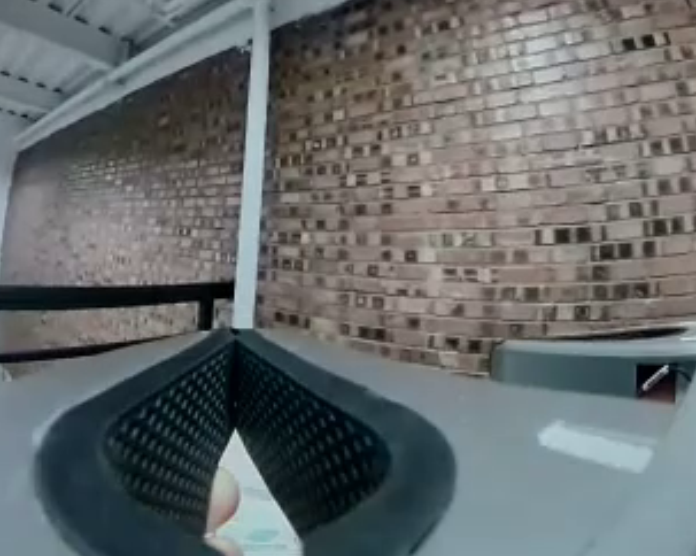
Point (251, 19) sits 5 feet from the camera.
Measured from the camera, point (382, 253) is 5 feet away.
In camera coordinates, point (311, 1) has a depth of 5 feet.
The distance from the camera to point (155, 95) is 7 feet.
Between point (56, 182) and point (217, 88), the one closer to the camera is point (217, 88).
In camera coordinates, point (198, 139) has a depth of 6 feet.
